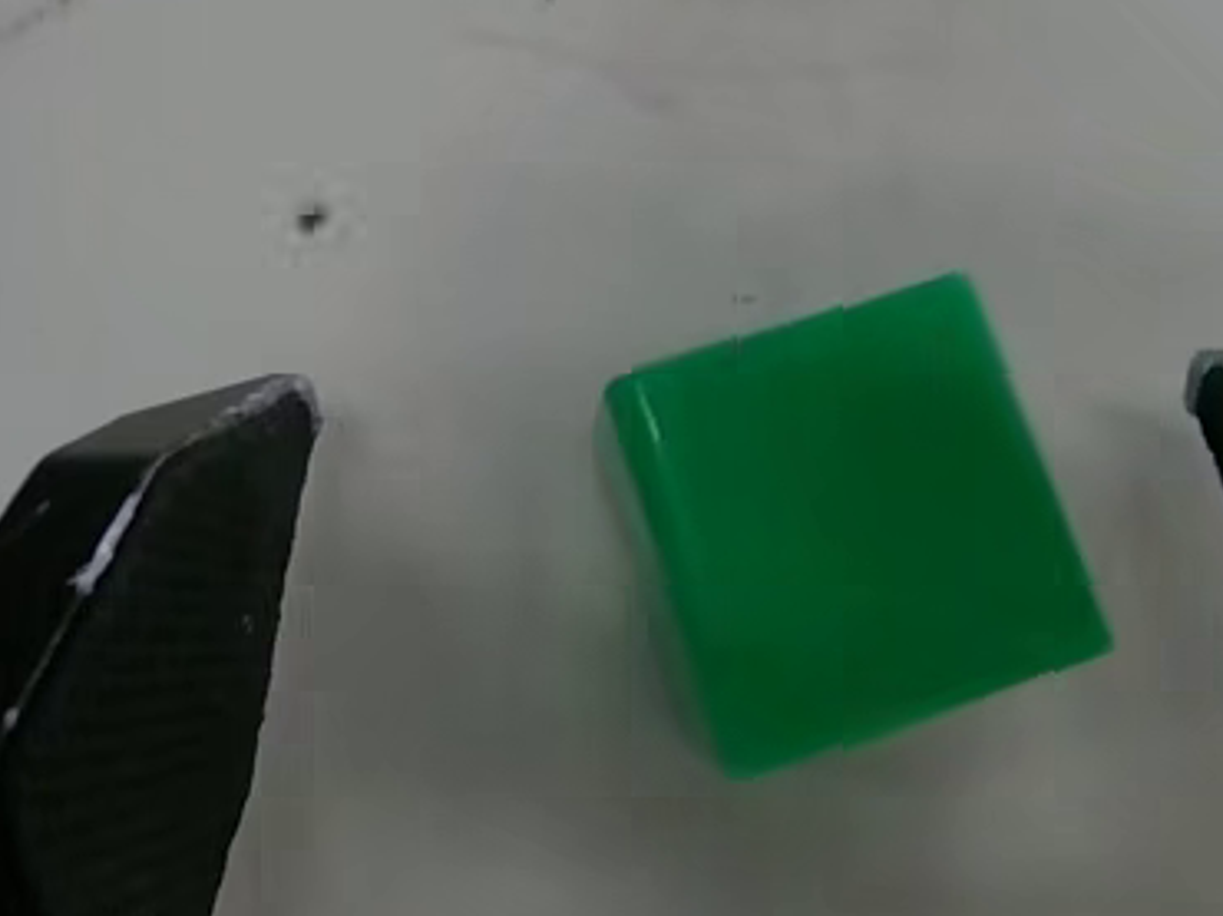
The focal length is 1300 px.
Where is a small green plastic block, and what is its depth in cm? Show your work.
Pixel: (864, 553)
Endpoints: (774, 333), (915, 718)
Span in the image = √((915 - 774)² + (718 - 333)²) = 410 px
Real span ≈ 2.8 cm
Depth = focal length × real span / span in the image = 1300 × 2.8 / 410 = 8.9 cm
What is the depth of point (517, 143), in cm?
11.9
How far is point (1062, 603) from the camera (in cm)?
9.0
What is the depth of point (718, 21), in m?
0.124
